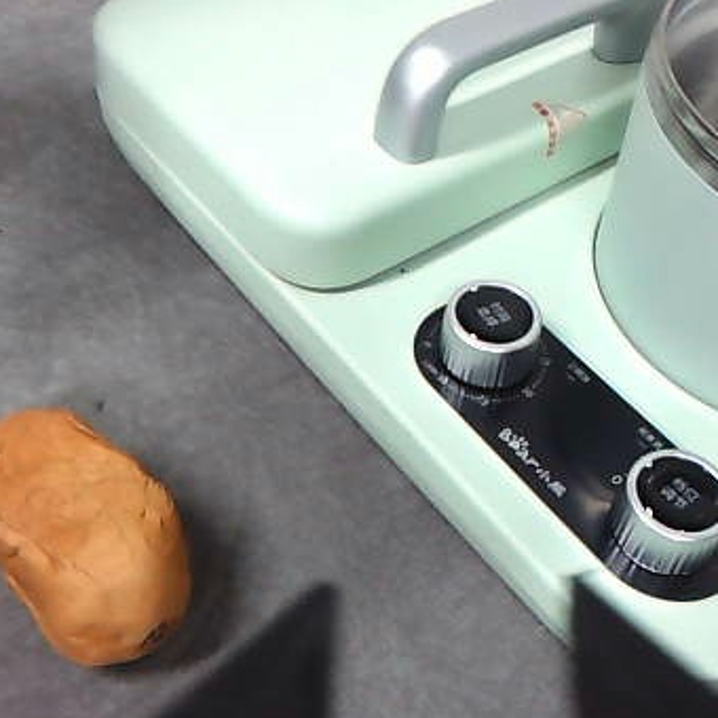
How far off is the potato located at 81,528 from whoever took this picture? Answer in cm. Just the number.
28.6
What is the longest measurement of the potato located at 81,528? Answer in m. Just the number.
0.089
